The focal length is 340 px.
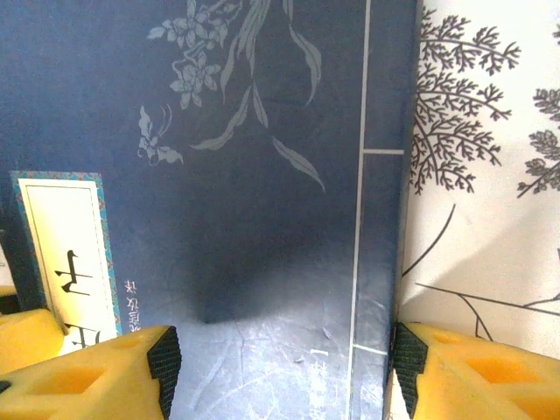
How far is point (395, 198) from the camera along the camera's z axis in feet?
0.250

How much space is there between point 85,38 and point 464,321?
5.05 inches

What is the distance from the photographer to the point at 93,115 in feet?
0.325

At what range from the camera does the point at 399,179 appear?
7.5 cm

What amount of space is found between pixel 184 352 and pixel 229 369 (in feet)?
0.053

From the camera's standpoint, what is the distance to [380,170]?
7.6cm

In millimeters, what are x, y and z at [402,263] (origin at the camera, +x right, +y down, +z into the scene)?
(31, 14, 88)

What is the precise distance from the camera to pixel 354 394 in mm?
90

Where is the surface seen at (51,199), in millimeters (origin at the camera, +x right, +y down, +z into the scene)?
(-76, -3, 111)

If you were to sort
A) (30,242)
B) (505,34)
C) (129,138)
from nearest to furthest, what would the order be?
(505,34) < (129,138) < (30,242)

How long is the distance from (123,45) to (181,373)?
0.099 metres

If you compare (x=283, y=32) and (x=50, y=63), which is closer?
(x=283, y=32)

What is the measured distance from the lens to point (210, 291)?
0.097 metres

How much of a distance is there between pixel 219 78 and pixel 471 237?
0.072 m

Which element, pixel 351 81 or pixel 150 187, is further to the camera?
pixel 150 187

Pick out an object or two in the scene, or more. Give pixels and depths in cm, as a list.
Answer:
- blue cover [245, 175]: 8.6 cm

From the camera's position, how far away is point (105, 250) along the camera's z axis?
0.108m

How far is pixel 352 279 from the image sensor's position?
8.3 centimetres
